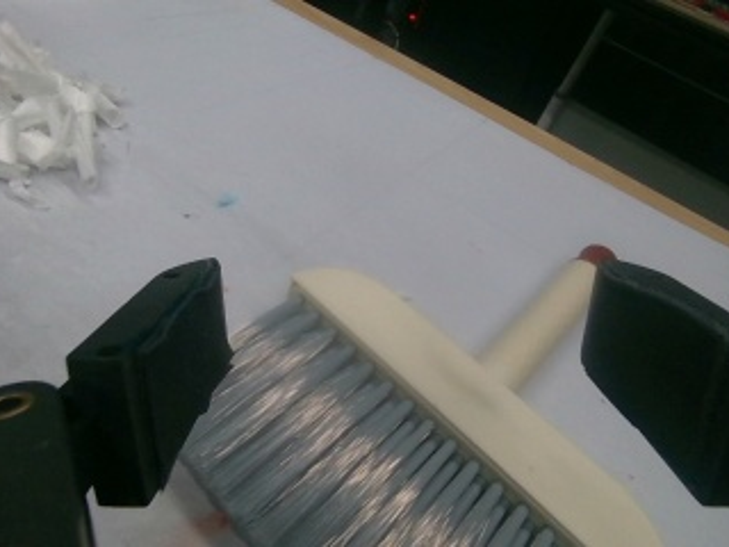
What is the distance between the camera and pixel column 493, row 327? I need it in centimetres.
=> 23.9 centimeters
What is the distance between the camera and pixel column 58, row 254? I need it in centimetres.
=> 19.5 centimeters
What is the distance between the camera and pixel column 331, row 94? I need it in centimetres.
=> 37.4 centimeters
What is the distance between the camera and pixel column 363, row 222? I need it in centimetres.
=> 26.9 centimeters
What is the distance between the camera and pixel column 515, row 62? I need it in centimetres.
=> 164.6 centimeters
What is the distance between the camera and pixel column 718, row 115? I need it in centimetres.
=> 136.0 centimeters
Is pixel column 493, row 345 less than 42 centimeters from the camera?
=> Yes
